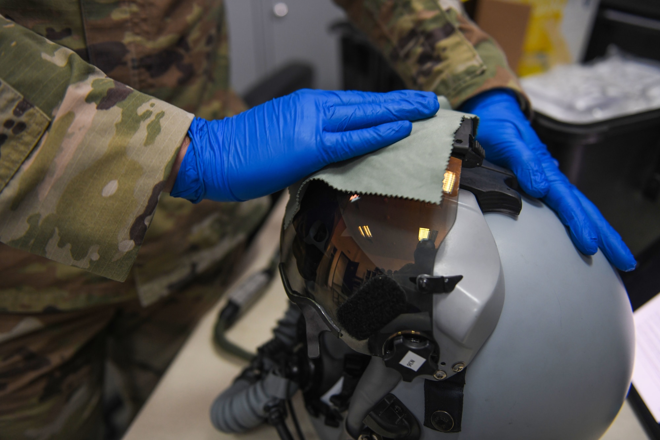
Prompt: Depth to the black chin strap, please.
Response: 13.3 inches

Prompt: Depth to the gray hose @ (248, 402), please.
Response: 17.3 inches

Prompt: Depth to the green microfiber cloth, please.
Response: 13.3 inches

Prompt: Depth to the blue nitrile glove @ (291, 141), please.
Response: 14.4 inches

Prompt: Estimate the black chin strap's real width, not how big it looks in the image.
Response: 1.1 inches

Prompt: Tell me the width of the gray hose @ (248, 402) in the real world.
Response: 1.7 inches

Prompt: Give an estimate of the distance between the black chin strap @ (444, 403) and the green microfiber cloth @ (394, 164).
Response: 6.6 inches

